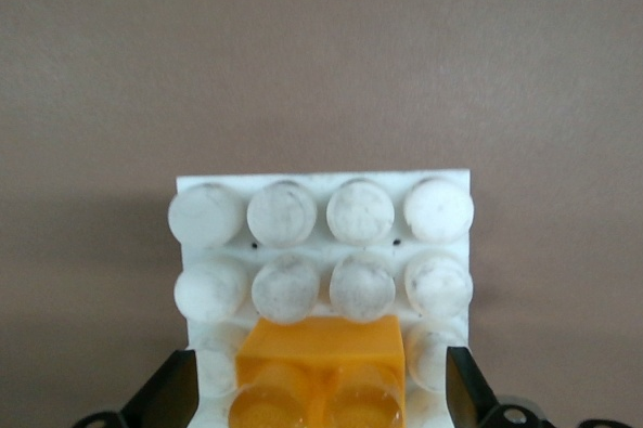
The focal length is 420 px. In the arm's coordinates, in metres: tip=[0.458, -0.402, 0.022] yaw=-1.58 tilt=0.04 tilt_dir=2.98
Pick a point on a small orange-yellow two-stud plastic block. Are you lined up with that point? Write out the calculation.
Small orange-yellow two-stud plastic block: pixel (326, 376)
Going straight down, the gripper lands at: (324, 356)
Offset right in the picture ≈ 0.002 m
Offset up in the picture ≈ 0.002 m
Picture right, in the arm's axes = (cos(yaw), sin(yaw)) = (cos(-1.58), sin(-1.58)) = (-0.009, -1.000)
Picture up, in the arm's axes = (-sin(yaw), cos(yaw)) = (1.000, -0.009)
Move = offset right × picture right + offset up × picture up = 0.002 × (-0.009, -1.000) + 0.002 × (1.000, -0.009) = (0.002, -0.002) m
New position = tip + move = (0.458, -0.402) + (0.002, -0.002) = (0.460, -0.404) m
Distance to move = √(0.002² + (-0.002)²) = 0.003 m
Lined up (within 0.02 m)? 0.003 < 0.02, so yes
